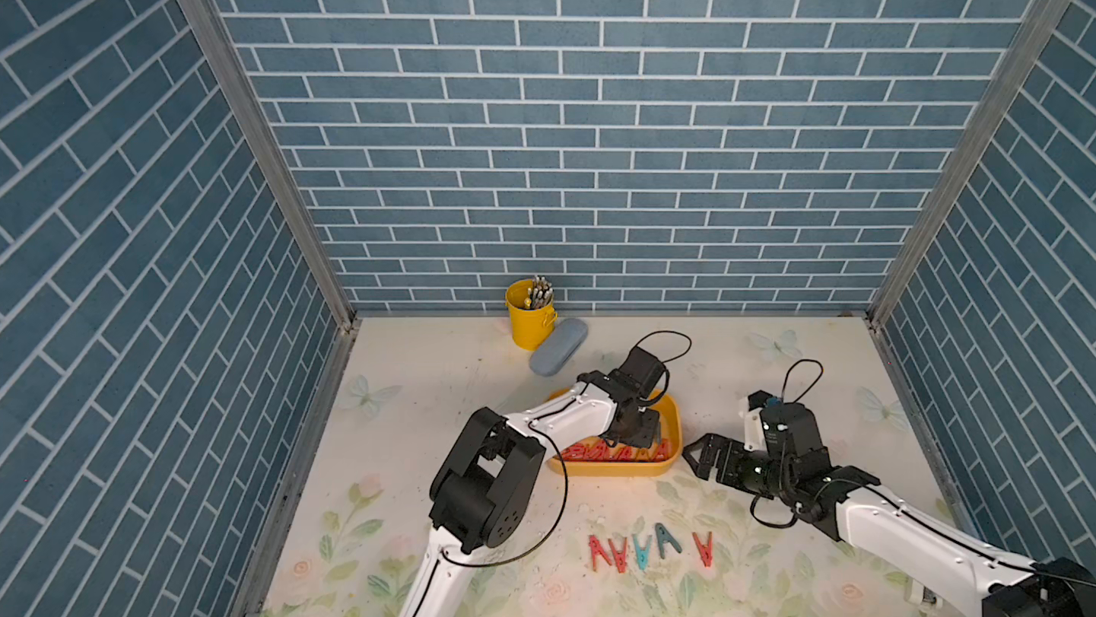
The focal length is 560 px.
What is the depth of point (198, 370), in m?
0.801
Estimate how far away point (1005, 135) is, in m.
0.901
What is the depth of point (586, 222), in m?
1.086
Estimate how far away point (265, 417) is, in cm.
97.2
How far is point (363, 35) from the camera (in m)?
0.833
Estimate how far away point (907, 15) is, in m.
0.817
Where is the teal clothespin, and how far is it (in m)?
(664, 537), 0.906 m
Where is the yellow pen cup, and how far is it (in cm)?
(533, 316), 110.4 cm
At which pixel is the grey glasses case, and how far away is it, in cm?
(556, 351), 112.2 cm
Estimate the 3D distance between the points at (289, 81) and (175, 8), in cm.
15.4
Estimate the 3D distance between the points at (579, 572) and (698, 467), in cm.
26.3
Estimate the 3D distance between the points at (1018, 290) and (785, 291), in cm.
43.7
